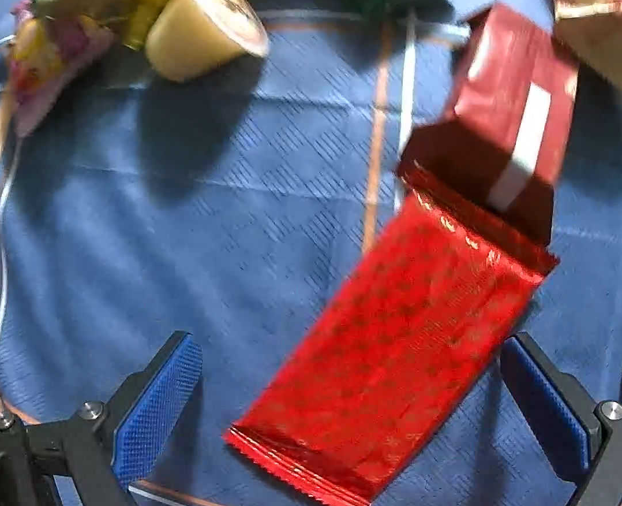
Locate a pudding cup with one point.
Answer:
(206, 21)

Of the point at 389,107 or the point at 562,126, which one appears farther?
the point at 389,107

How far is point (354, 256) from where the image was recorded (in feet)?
0.421

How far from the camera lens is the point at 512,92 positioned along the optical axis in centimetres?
9.2

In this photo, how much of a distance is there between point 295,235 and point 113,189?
89mm

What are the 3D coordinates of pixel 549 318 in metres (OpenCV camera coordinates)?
(0.095, 0.028, 0.118)

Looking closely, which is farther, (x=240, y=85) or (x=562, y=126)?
(x=240, y=85)

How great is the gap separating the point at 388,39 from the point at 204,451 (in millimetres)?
194

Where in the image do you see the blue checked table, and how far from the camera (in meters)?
[189, 206], 0.138 meters

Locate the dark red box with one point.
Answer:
(512,107)

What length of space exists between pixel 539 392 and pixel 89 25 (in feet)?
0.738

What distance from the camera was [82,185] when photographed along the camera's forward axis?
14.6 cm

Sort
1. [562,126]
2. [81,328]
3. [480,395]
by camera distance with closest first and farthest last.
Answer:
[562,126] < [480,395] < [81,328]

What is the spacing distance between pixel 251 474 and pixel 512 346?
11.6cm

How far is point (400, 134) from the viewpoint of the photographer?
12.7 centimetres

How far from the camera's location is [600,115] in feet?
0.376

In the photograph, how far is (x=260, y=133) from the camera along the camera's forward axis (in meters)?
0.134

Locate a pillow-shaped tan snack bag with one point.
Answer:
(604, 4)

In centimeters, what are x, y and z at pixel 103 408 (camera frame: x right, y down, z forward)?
(-5.1, 3.8, 7.0)

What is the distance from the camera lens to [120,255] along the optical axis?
0.142 meters

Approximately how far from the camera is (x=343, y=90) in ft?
0.427
